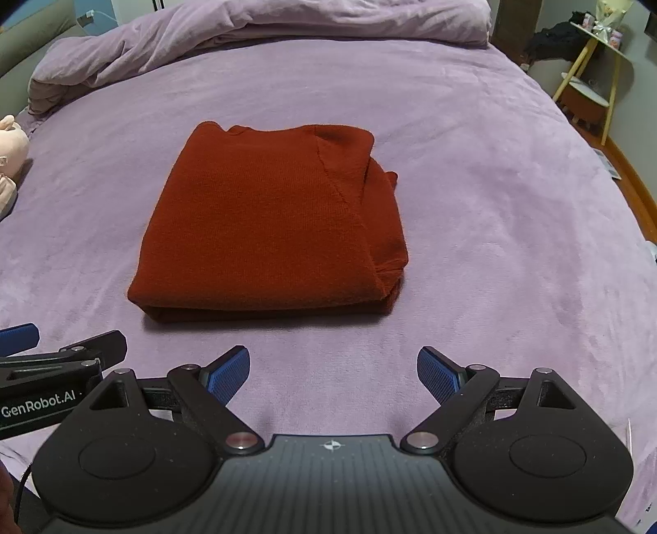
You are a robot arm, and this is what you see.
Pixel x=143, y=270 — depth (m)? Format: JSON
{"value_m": 0.222}
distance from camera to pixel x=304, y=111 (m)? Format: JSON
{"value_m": 0.406}
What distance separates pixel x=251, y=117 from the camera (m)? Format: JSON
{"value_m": 0.407}
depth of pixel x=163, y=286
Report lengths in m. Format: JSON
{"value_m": 0.216}
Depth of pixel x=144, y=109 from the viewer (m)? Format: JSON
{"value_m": 0.475}
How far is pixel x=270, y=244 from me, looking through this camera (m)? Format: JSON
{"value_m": 0.227}
